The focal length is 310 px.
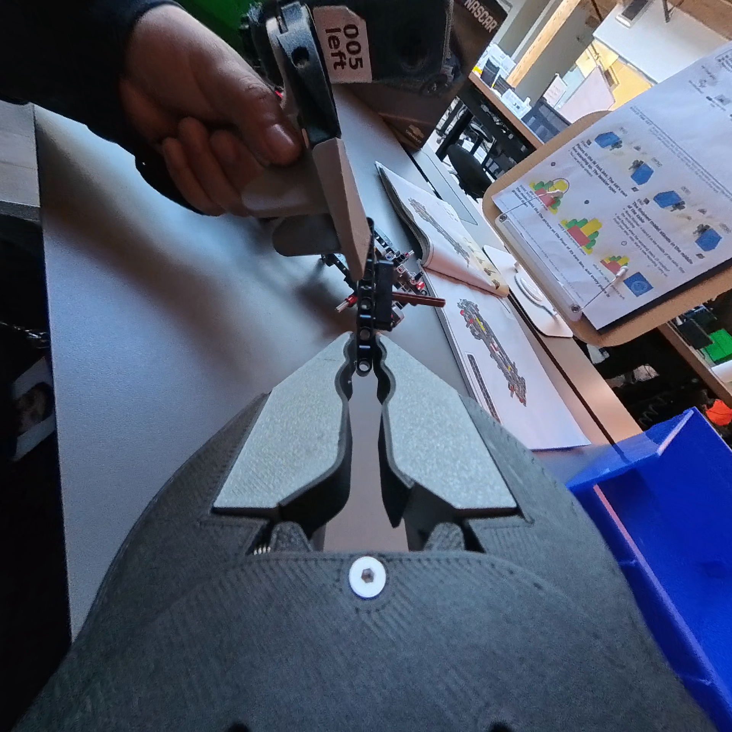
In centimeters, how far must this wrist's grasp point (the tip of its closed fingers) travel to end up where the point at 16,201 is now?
128.6

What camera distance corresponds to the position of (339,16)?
176 millimetres

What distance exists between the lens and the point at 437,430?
0.083 m

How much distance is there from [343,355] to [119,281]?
0.170 meters

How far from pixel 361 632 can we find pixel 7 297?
0.815 ft

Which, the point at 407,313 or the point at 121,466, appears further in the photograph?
the point at 407,313

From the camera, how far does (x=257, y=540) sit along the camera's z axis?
0.059m

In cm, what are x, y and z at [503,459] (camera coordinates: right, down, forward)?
(3.4, 2.3, 7.5)

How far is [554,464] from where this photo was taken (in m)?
0.349

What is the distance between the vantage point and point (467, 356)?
0.359 m

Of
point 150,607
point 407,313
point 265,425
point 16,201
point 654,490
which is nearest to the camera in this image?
point 150,607

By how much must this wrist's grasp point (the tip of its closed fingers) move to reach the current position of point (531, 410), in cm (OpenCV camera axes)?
(20.3, 6.9, 22.2)

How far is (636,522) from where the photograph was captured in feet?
1.231

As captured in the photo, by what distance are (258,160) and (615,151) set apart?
1.900ft

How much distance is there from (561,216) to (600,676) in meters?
0.605

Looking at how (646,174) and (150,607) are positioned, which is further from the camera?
(646,174)

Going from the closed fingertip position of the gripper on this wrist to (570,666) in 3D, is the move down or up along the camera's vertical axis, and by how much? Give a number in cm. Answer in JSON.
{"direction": "down", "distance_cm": 5.4}

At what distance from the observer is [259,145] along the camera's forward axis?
0.158m

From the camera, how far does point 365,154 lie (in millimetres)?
541

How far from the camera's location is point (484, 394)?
0.338m

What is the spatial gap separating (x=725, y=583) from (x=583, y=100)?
15.371ft

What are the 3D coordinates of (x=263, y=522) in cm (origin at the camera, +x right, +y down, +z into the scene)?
(-2.1, 3.1, 6.2)

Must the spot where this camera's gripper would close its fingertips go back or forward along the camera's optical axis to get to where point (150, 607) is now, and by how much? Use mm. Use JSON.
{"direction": "back", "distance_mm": 103}

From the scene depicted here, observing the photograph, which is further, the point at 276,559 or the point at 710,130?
the point at 710,130

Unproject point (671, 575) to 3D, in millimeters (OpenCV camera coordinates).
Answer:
(354, 242, 356)

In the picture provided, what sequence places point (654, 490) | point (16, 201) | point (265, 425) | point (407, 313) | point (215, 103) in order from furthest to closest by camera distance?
point (16, 201) → point (654, 490) → point (407, 313) → point (215, 103) → point (265, 425)

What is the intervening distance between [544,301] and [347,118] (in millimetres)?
532
